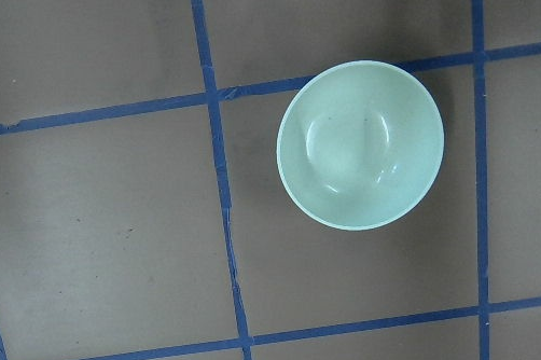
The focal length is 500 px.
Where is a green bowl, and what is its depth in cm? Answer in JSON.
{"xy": [361, 138], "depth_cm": 45.4}
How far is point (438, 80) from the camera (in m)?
0.45
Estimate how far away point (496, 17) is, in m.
0.43
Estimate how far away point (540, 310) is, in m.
0.50
